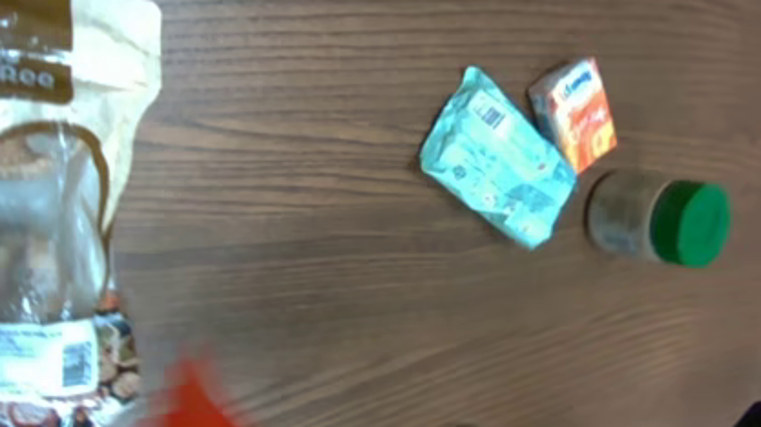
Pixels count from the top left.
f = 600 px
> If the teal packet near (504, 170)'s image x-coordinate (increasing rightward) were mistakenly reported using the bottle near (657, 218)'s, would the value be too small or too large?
too large
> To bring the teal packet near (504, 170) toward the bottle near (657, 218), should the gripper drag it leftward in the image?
no
